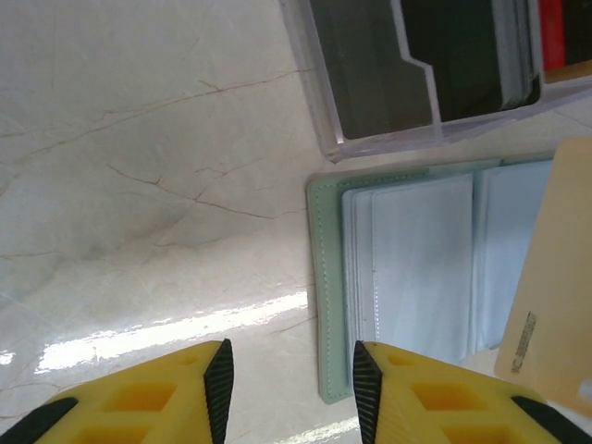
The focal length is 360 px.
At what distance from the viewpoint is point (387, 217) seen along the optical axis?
5.96 inches

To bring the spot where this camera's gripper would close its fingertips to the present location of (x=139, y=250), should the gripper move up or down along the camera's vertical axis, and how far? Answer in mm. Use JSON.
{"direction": "up", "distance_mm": 26}

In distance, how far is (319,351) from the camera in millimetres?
164

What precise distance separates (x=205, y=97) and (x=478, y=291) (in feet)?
0.514

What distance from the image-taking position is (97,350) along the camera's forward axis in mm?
130

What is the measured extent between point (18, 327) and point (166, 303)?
47 millimetres

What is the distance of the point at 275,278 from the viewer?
150mm

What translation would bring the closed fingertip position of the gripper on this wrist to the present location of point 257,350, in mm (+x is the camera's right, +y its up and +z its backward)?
(-15, -18, -60)

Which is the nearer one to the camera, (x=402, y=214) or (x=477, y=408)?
(x=477, y=408)

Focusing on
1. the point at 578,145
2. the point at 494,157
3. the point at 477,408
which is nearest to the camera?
the point at 477,408

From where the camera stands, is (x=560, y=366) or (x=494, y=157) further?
(x=494, y=157)

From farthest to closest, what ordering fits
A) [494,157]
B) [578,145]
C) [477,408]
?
1. [494,157]
2. [578,145]
3. [477,408]

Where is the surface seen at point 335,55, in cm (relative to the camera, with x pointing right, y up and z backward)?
(1.5, 5.8, -12.6)

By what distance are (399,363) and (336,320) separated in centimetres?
8.9

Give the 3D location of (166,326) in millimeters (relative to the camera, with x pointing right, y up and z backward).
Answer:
(-47, -39, -137)

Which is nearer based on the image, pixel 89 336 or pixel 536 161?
pixel 89 336

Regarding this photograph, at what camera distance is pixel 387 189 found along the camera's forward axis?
150 millimetres

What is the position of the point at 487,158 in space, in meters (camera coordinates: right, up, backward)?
(0.097, 0.032, -0.178)

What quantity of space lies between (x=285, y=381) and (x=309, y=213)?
0.250 feet

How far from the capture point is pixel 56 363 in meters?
0.126

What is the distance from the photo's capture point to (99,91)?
11.5 cm

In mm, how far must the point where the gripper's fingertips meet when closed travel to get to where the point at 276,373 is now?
73

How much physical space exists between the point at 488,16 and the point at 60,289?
15.4 centimetres

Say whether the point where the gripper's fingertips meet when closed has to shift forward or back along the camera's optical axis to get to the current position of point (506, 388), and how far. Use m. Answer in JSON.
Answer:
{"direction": "back", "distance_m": 0.028}

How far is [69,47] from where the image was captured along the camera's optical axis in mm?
110

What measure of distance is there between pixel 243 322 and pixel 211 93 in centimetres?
8.9

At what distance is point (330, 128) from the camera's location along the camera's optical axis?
0.476 feet
